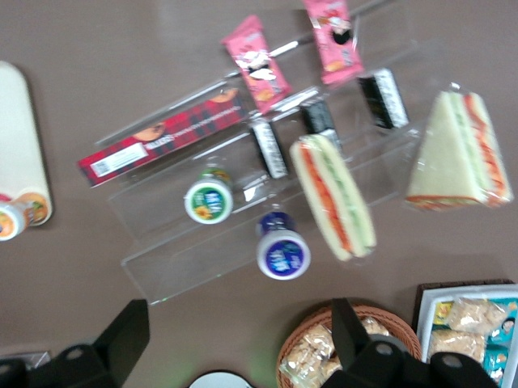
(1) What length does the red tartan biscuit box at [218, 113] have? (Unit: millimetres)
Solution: 232 millimetres
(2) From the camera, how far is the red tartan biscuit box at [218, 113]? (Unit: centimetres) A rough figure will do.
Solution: 40 centimetres
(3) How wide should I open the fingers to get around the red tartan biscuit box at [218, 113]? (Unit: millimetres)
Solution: 41 millimetres
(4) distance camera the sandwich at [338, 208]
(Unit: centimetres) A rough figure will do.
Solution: 33 centimetres
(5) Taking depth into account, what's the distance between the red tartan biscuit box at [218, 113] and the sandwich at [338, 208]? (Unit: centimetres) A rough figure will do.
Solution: 20 centimetres
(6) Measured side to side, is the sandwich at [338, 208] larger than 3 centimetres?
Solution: Yes
